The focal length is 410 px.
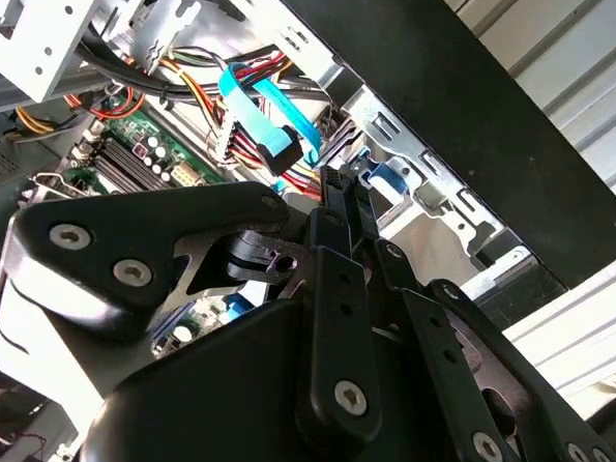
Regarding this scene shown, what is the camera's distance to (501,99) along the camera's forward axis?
0.139 meters

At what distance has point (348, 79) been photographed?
14.8 cm

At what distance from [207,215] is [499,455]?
0.074 m

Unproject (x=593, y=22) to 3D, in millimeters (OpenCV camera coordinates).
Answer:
(191, -140, 268)

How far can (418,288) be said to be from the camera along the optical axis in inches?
4.58

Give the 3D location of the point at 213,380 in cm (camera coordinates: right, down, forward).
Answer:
(-1.5, 2.4, 6.5)

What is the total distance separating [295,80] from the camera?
0.243 m

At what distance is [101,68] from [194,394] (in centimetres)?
23.5

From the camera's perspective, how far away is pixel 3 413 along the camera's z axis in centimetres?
32.5

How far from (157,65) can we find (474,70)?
0.211 m

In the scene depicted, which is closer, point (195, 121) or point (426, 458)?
point (426, 458)

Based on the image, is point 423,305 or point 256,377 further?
point 423,305

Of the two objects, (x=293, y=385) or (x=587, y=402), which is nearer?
(x=293, y=385)

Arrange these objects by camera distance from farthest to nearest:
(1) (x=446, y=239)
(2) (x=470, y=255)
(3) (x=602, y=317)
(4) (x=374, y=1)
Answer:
1. (3) (x=602, y=317)
2. (1) (x=446, y=239)
3. (2) (x=470, y=255)
4. (4) (x=374, y=1)

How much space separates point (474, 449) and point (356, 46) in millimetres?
122

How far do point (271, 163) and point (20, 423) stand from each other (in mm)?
332

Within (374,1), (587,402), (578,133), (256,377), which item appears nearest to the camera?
(256,377)

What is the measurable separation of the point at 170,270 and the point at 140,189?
0.968ft

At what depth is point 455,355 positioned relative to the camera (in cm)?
8.9

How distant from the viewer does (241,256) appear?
109 millimetres

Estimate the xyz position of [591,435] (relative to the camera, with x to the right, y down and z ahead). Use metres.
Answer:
(0.063, 0.045, 0.090)

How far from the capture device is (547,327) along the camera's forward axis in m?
0.382

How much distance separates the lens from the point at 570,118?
0.298 m
